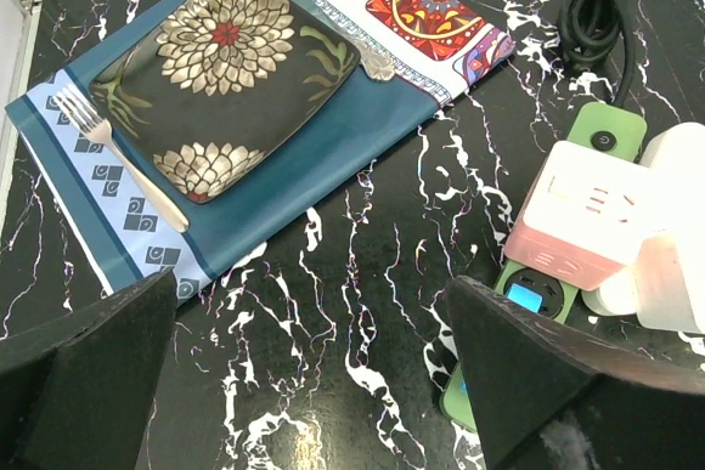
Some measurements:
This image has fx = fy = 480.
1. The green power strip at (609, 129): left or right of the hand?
right
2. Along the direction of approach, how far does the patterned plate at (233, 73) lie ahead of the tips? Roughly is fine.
31 cm
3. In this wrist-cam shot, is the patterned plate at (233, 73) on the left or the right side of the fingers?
left
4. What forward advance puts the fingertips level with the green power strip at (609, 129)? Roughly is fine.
19 cm
